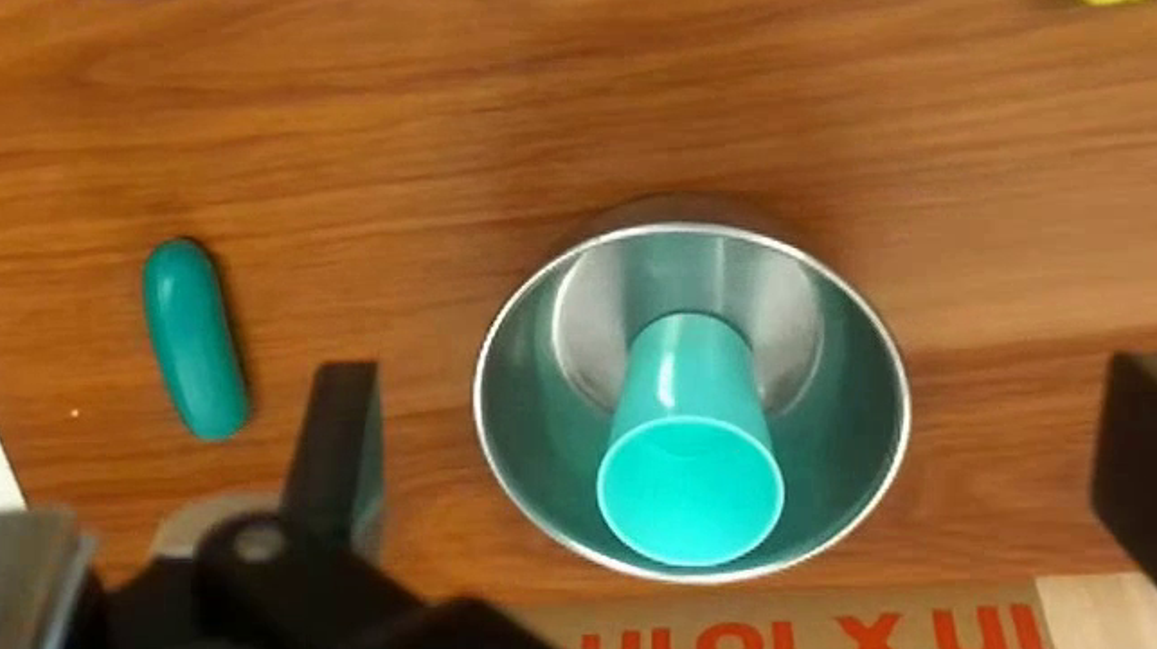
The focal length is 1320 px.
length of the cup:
7.6 centimetres.
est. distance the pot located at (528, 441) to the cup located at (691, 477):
6.2 centimetres.
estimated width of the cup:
4.6 centimetres.
